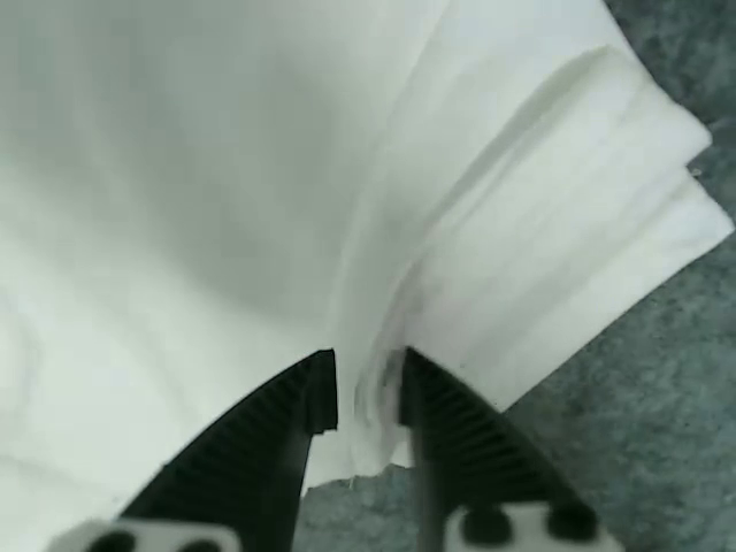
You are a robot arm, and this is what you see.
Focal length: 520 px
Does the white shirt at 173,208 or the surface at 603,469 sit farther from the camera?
surface at 603,469
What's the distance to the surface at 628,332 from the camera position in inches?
5.9
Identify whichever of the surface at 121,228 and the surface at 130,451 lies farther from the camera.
surface at 130,451
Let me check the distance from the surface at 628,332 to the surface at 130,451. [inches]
6.1
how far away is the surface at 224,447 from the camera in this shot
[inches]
3.7
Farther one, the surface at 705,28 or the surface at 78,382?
surface at 78,382
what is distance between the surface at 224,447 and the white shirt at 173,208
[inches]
2.6
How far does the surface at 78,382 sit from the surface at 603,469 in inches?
6.5
